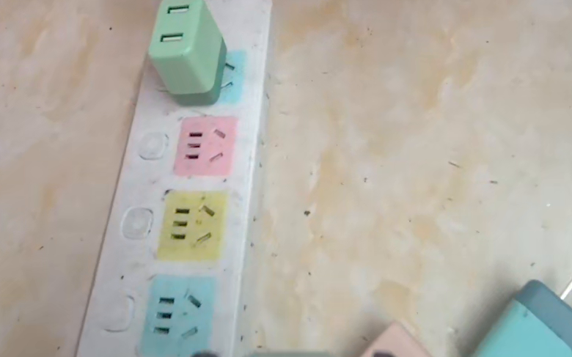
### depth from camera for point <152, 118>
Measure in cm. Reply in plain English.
The z-distance from the camera to point <152, 118> is 28.9 cm.

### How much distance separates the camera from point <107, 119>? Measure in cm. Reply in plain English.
Measured from the camera, point <107, 119> is 33.3 cm away.

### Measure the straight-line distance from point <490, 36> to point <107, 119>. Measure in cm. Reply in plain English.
Taking depth into account, point <490, 36> and point <107, 119> are 25.5 cm apart.

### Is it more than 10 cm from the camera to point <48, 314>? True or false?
true

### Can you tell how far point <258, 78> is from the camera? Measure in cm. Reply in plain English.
From the lens, point <258, 78> is about 28.6 cm away.

